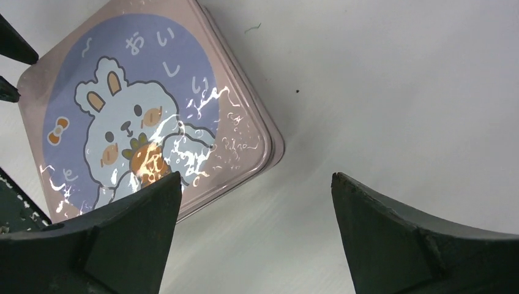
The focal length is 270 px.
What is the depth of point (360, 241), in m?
0.105
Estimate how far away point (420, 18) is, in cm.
22.1
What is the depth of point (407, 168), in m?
0.228
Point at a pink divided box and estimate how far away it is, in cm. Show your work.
Location: (141, 107)
Edge pixels: (78, 28), (188, 215)
Span in the image = √((188 − 78)² + (215 − 28)²) = 217 px
Actual span ≈ 17.6 cm
Depth = focal length × actual span / span in the image = 270 × 17.6 / 217 = 21.9 cm
